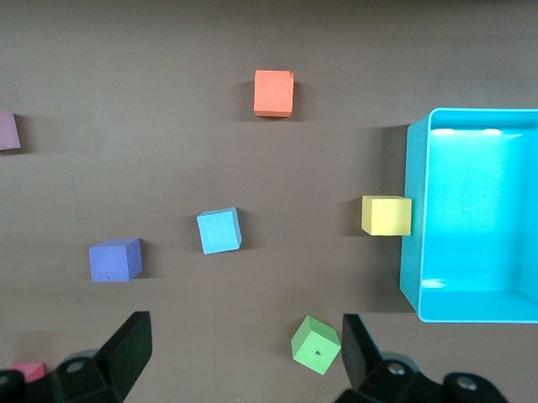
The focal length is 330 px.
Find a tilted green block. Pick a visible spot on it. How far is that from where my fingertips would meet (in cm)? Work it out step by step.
Where the fingertips would meet: at (249, 321), depth ≈ 16.4 cm
Tilted green block: at (316, 344), depth ≈ 54.4 cm
Ahead = object depth − fingertip depth = 54.4 − 16.4 = 38.0 cm
Right of the fingertips ≈ 8.7 cm
Down from the fingertips ≈ 17.9 cm
Total distance = √(ahead² + right² + down²) = √(38.0² + 8.7² + 17.9²) = 42.9 cm
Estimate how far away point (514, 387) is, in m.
0.613
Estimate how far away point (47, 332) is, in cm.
60.9
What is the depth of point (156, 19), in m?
0.547
